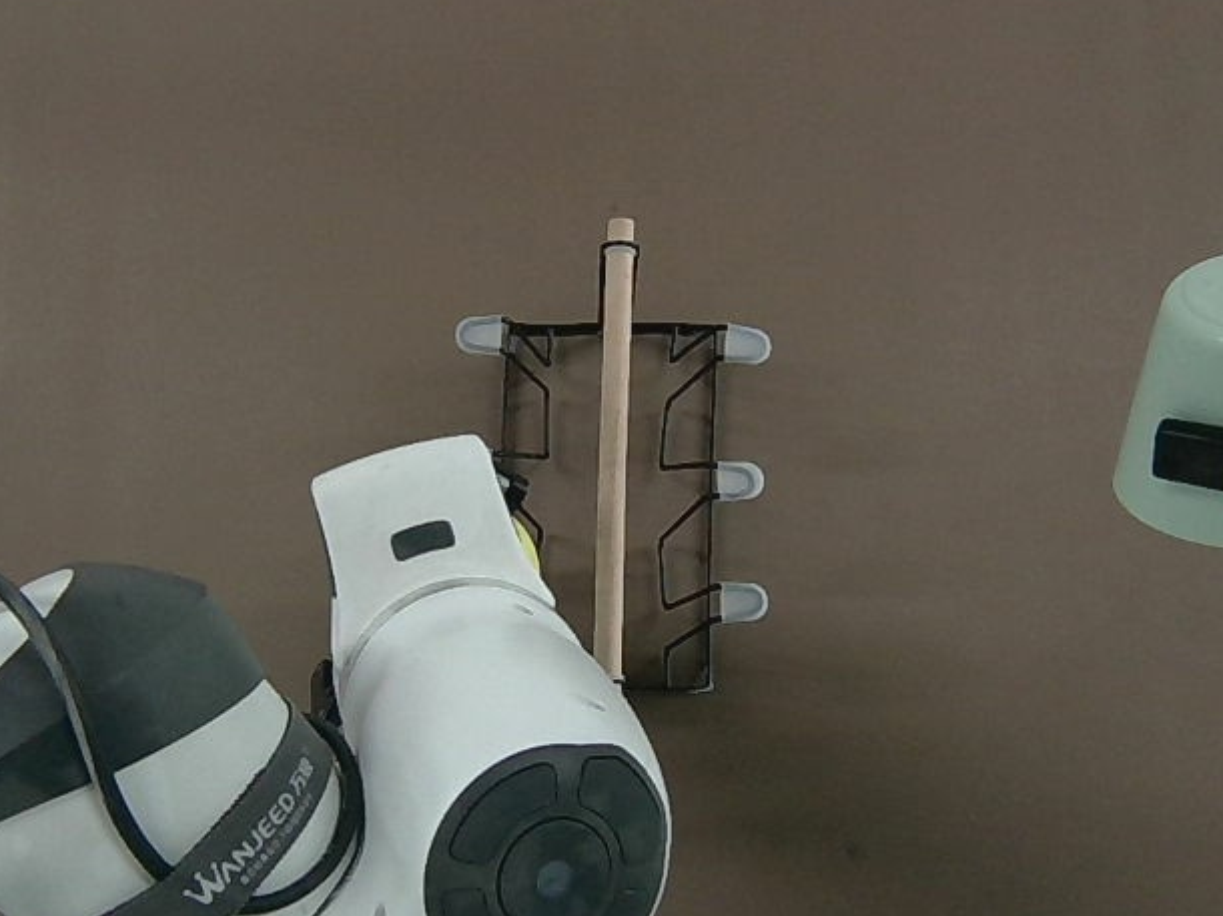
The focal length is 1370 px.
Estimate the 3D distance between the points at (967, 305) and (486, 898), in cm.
63.0
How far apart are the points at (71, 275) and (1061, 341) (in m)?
0.633
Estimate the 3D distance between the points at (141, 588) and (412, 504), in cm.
12.1
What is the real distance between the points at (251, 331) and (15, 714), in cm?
55.9
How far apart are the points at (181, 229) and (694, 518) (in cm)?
37.7
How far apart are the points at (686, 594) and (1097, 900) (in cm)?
31.0
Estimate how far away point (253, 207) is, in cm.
88.2
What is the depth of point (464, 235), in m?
0.880
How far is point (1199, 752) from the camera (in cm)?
84.2
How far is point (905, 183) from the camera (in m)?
0.883
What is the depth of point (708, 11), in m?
0.890
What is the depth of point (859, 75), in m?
0.887
